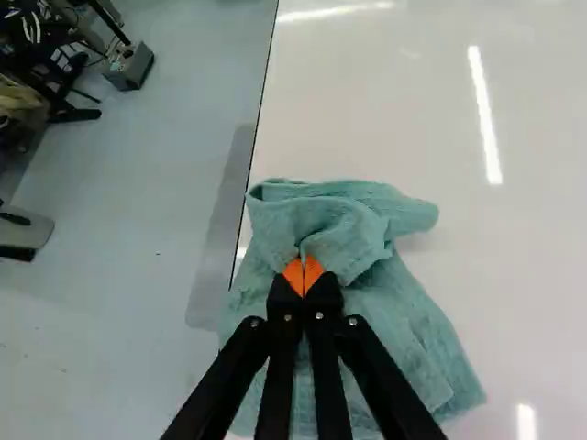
<question>Tell me how far into the scene the white table @ [367, 119] sits, measured from the camera. [cm] A rough figure will do. Use a full sentence.</question>
<answer>The white table @ [367, 119] appears at a camera distance of 26 cm.</answer>
<question>Give me the depth of pixel [159, 25]. [cm] A rough figure will do. Use a full sentence.</question>
<answer>The depth at pixel [159, 25] is 195 cm.</answer>
<question>ok so pixel [70, 396] and the green towel @ [404, 316], which one is further away from the camera in this shot
Use a full sentence.</question>
<answer>Checking pixel [70, 396] against the green towel @ [404, 316], the farther from the camera turns out to be pixel [70, 396].</answer>
<question>Tell me the distance from the viewpoint to pixel [120, 287]. [cm] A rough figure will do. Use a full sentence.</question>
<answer>The distance from the camera to pixel [120, 287] is 114 cm.</answer>
<question>From this vantage point, how far off is pixel [337, 146], in cm? A rough figure will do. Use a full sentence.</question>
<answer>The estimated depth of pixel [337, 146] from the camera is 25 cm.</answer>
<question>Are the camera and pixel [196, 108] more than 70 cm apart?</question>
<answer>yes</answer>
